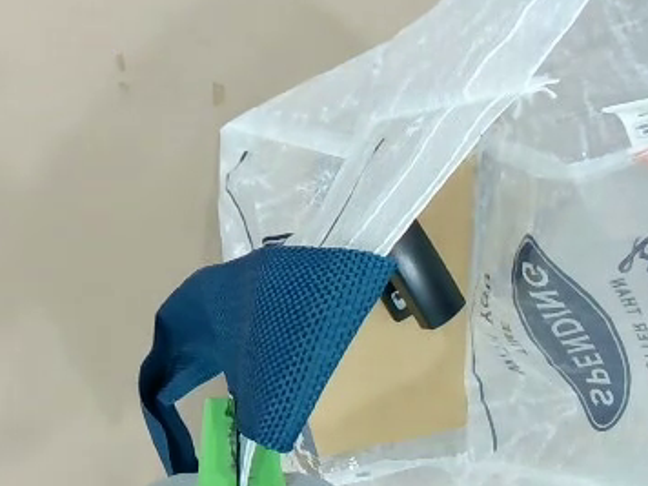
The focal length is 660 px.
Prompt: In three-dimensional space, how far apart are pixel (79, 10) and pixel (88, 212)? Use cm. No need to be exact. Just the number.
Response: 12

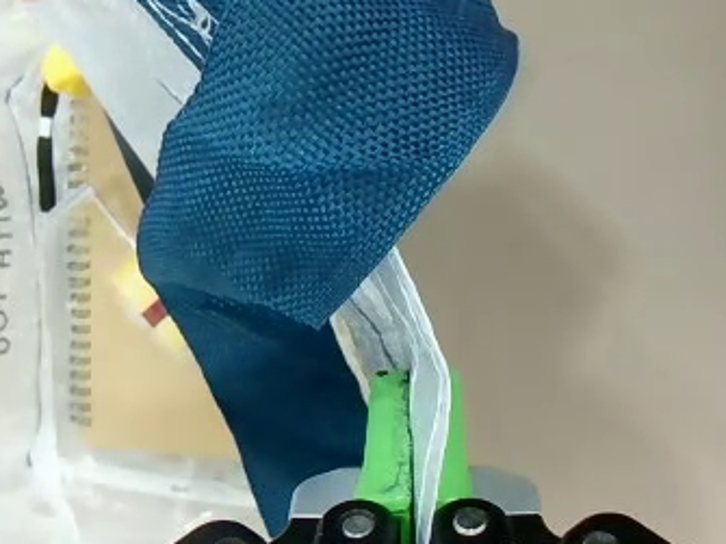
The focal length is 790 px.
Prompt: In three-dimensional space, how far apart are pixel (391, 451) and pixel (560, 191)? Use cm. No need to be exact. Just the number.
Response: 24

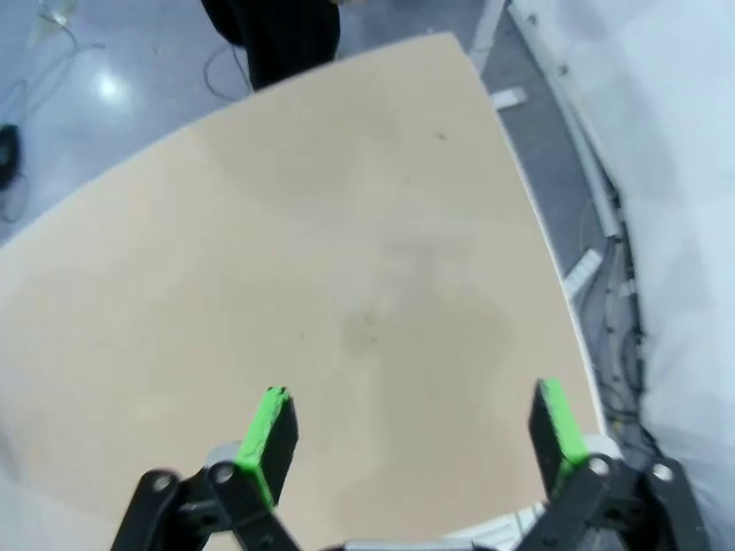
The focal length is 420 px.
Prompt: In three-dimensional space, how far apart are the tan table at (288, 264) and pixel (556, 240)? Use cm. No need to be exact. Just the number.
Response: 106

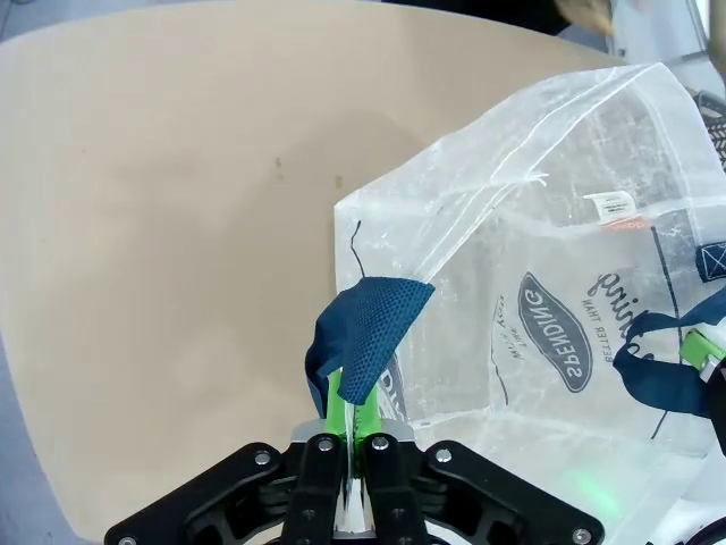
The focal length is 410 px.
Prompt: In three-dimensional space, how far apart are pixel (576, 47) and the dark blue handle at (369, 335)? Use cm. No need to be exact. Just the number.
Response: 55

